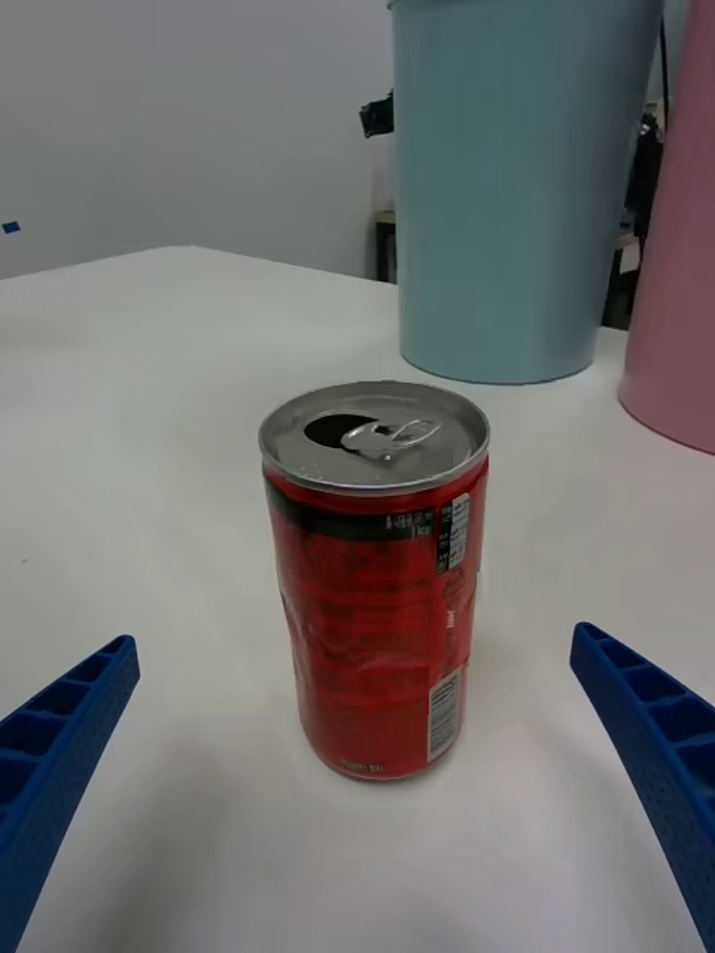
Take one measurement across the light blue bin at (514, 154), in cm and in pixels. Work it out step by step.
Actual size ≈ 14.1 cm
Opposite edges: (396, 191), (624, 191)
Apparent size = 624 - 396 = 228 px
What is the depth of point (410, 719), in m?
0.150
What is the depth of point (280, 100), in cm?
149.7
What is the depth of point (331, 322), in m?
0.535
